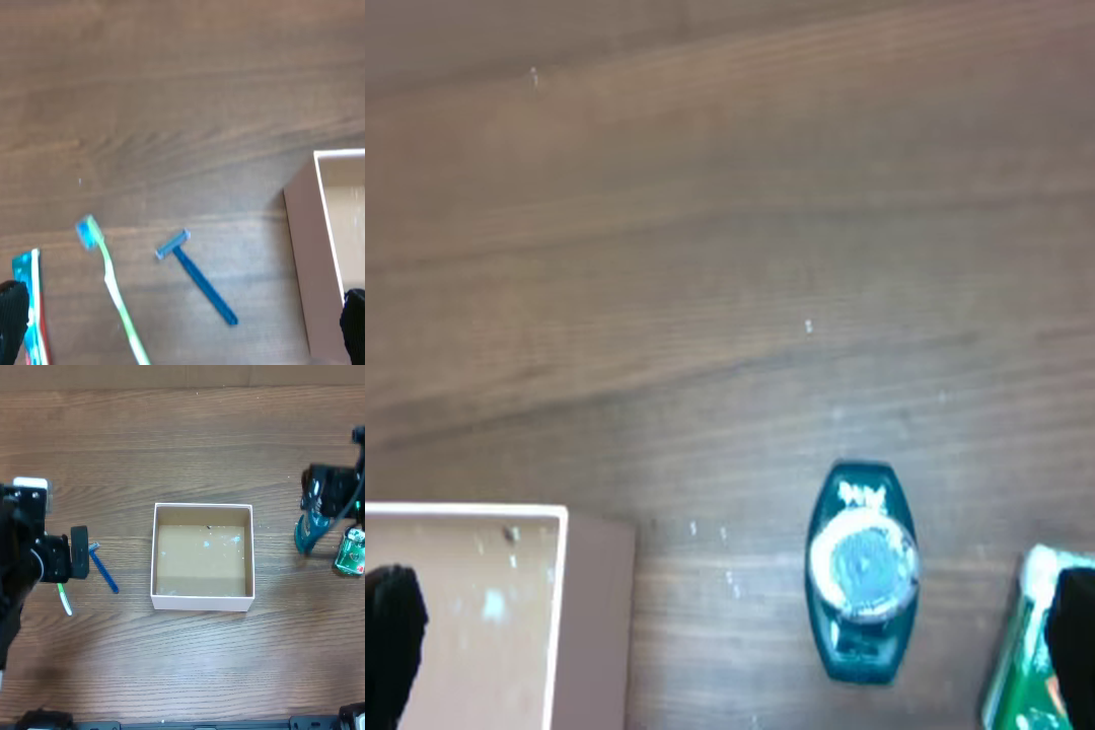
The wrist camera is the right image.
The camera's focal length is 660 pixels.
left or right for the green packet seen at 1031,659 right
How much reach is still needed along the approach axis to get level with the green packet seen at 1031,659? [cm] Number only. 14.3
